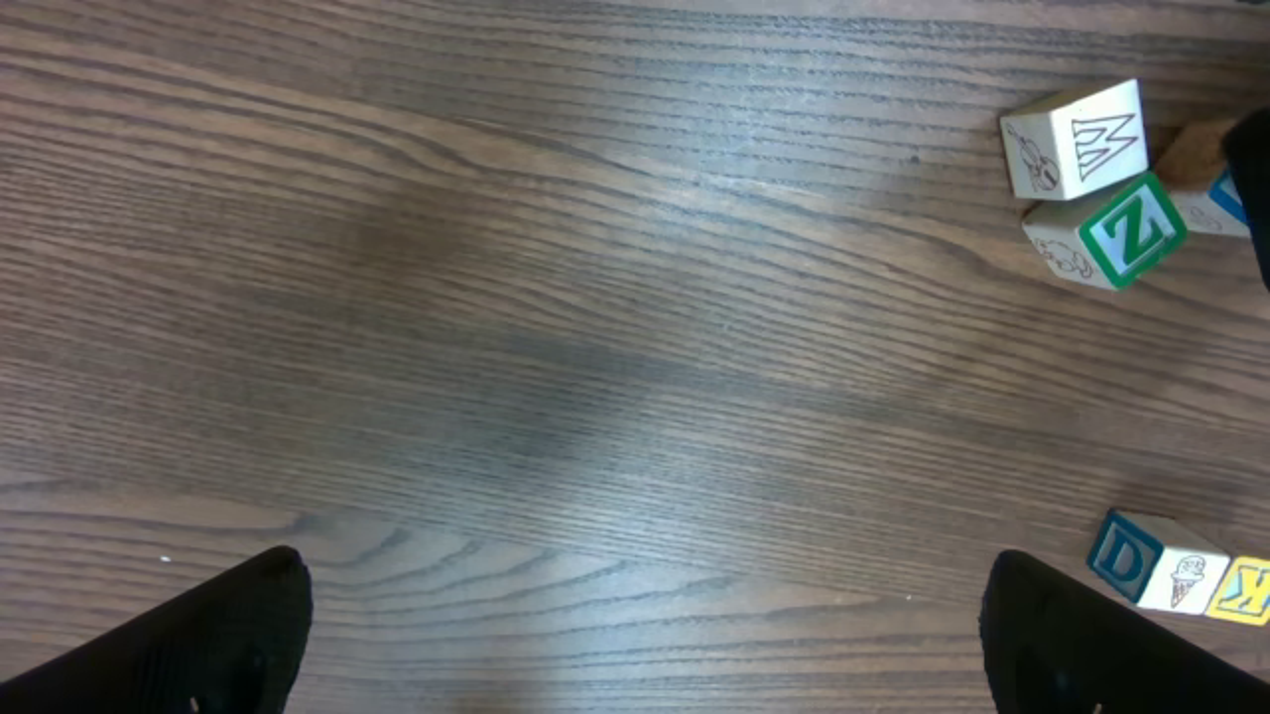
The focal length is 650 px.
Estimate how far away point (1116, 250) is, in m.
0.218
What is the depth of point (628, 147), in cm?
22.7
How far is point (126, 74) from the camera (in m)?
0.211
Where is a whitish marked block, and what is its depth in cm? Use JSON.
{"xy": [1074, 137], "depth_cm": 20.6}
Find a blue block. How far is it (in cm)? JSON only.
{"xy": [1126, 552], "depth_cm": 27.2}
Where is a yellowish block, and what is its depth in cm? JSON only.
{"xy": [1241, 597], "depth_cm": 26.4}
